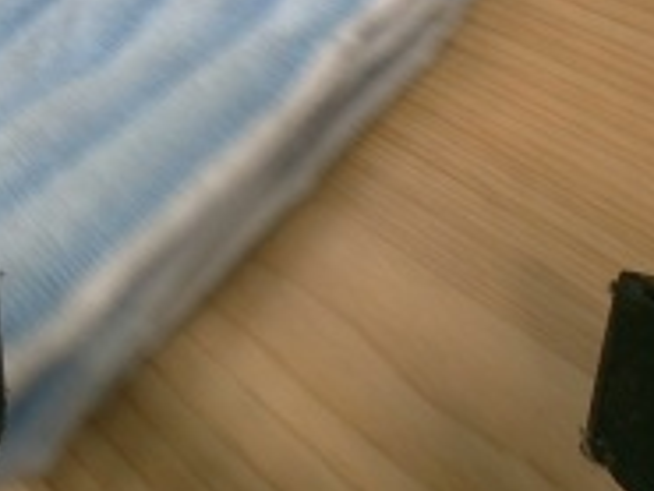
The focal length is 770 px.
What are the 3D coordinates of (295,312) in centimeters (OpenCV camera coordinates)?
(-0.6, 1.2, 13.8)

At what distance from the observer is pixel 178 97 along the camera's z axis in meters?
0.139

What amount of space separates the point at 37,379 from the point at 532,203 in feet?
0.307

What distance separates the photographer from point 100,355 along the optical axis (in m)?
0.123

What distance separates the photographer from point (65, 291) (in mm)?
116

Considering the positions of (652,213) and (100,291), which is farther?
(652,213)

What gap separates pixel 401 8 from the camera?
14.7cm

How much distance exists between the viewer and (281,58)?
14.1 cm

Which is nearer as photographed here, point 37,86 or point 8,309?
point 8,309

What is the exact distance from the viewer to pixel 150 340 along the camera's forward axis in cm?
13.2

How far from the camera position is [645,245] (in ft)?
0.471

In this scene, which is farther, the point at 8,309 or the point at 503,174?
the point at 503,174

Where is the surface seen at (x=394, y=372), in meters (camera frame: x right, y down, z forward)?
(0.011, 0.022, 0.133)

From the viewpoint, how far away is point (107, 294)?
0.387ft

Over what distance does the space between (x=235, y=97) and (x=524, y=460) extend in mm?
78

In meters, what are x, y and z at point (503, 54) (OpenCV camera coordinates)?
(0.035, -0.039, 0.165)

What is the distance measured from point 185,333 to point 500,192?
6.4 centimetres

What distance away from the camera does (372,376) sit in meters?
0.132

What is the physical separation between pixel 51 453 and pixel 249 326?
4.1 cm
